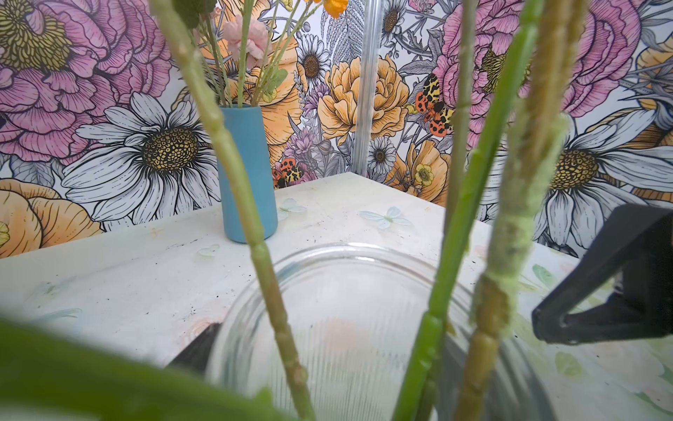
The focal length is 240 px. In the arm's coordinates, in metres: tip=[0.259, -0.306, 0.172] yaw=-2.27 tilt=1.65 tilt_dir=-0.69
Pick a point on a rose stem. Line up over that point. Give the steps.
Rose stem: pixel (431, 331)
Going straight down, the gripper lands: below the picture
Gap right in the picture ≈ 0.024 m
Gap up in the picture ≈ -0.026 m, after correcting for the viewing angle (in raw pixels, the point is above the landing spot)
Picture right, in the arm's axes = (cos(yaw), sin(yaw)) = (cos(-2.27), sin(-2.27)) = (-0.644, -0.765)
Picture up, in the arm's axes = (-sin(yaw), cos(yaw)) = (0.765, -0.644)
Move = gap right × picture right + gap up × picture up = 0.024 × (-0.644, -0.765) + (-0.026) × (0.765, -0.644) = (-0.035, -0.002) m
New position = tip + move = (0.259, -0.306) + (-0.035, -0.002) = (0.224, -0.308) m
Distance to move = √((-0.035)² + (-0.002)²) = 0.035 m
Lined up before moving (within 0.02 m)? 0.035 ≥ 0.02, so no
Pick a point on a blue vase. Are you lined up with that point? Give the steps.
Blue vase: pixel (244, 121)
Going straight down, the gripper lands: below the picture
Gap right in the picture ≈ -0.125 m
Gap up in the picture ≈ 0.305 m
Picture right, in the arm's axes = (cos(yaw), sin(yaw)) = (cos(-2.27), sin(-2.27)) = (-0.644, -0.765)
Picture up, in the arm's axes = (-sin(yaw), cos(yaw)) = (0.765, -0.644)
Move = gap right × picture right + gap up × picture up = -0.125 × (-0.644, -0.765) + 0.305 × (0.765, -0.644) = (0.314, -0.101) m
New position = tip + move = (0.259, -0.306) + (0.314, -0.101) = (0.573, -0.407) m
Distance to move = √(0.314² + (-0.101)²) = 0.330 m
Lined up (within 0.02 m)? 0.330 ≥ 0.02, so no
